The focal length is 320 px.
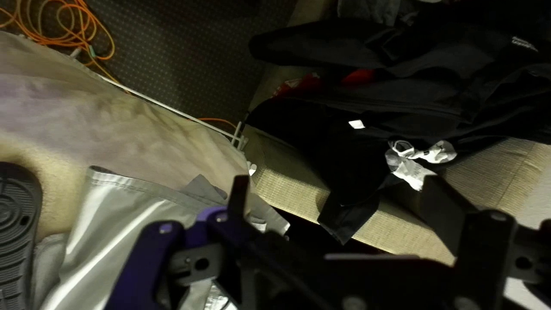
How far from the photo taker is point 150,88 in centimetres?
137.5

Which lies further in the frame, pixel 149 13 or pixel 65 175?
pixel 149 13

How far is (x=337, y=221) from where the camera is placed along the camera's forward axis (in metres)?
0.844

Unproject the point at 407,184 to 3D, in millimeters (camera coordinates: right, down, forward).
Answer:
(408, 89, 992)

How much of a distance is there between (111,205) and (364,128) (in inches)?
27.59

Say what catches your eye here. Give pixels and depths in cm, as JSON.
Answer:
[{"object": "grey cloth", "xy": [125, 228], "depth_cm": 40.6}, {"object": "beige sofa", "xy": [292, 184], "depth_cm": 84.1}]

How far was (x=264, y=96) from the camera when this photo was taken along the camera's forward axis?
99.6 cm

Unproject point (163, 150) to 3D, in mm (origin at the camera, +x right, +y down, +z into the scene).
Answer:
(-213, -11, 591)

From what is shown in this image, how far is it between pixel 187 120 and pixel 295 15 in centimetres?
47.2

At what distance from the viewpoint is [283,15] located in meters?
1.380

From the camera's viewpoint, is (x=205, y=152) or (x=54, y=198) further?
(x=205, y=152)

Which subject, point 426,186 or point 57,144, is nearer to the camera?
point 426,186

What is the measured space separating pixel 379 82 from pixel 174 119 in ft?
1.809

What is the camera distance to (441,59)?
30.59 inches

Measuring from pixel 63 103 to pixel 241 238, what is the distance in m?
0.609

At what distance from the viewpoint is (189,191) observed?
449mm

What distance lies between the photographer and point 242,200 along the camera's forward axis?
0.129 metres

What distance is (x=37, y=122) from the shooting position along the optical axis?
44.8 centimetres
